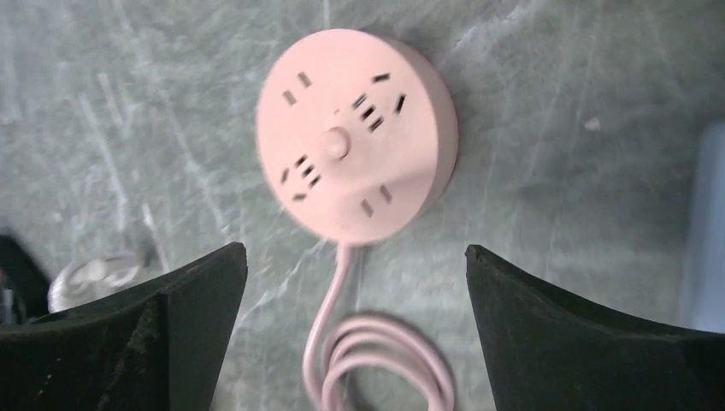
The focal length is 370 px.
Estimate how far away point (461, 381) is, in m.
0.211
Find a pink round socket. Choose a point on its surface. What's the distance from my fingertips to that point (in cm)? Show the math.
Where the fingertips would meet: at (354, 250), depth ≈ 14.9 cm
Pink round socket: at (358, 124), depth ≈ 16.7 cm
Forward = object depth - fingertip depth = 16.7 - 14.9 = 1.8 cm
Right of the fingertips ≈ 0.1 cm
Down from the fingertips ≈ -5.4 cm
Total distance = √(forward² + right² + down²) = √(1.8² + 0.1² + (-5.4)²) = 5.7 cm
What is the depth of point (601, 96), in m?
0.145
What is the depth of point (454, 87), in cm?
17.1
